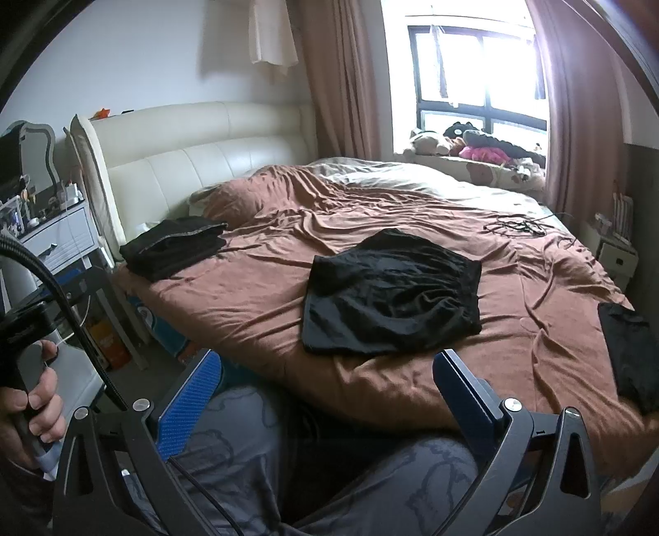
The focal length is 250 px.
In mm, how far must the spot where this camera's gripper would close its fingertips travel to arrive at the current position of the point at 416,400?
223

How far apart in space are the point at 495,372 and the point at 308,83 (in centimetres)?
211.9

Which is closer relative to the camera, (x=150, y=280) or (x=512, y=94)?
(x=150, y=280)

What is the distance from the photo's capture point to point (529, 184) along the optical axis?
4.275 feet

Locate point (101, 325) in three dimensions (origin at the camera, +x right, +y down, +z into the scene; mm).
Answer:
(-988, 204, 832)

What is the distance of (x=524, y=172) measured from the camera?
1285 millimetres

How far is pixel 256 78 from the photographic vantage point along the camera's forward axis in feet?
4.245

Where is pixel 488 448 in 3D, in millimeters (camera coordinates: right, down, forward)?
(54, 56, 61)

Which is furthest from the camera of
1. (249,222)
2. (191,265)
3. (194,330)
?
(249,222)

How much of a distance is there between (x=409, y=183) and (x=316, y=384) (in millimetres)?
1091

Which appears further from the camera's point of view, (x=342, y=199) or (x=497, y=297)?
(x=342, y=199)

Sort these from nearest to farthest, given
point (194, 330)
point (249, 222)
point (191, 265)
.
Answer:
1. point (194, 330)
2. point (191, 265)
3. point (249, 222)

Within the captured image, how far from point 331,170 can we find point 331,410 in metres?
1.316

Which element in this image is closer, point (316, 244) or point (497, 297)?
point (497, 297)

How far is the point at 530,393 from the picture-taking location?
0.256 m

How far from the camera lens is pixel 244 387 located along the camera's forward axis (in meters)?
0.336

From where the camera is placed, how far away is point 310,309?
42.9 cm

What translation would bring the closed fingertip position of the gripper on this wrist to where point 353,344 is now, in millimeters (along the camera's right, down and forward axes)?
(38, 54, 234)

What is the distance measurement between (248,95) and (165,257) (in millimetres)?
1303

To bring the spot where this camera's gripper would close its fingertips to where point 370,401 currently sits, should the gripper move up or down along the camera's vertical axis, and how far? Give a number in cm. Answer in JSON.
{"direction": "down", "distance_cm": 12.0}

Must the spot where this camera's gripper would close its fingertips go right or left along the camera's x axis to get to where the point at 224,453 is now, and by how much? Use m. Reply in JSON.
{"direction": "left", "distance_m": 0.117}

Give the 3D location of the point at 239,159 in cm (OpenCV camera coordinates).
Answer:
(-48.5, -67.5, 131.9)

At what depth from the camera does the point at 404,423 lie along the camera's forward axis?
0.290 m

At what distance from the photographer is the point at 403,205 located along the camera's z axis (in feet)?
3.220

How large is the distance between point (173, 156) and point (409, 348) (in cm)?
126.8

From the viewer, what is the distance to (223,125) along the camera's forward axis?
3.934ft

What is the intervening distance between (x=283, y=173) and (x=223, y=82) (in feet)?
2.445
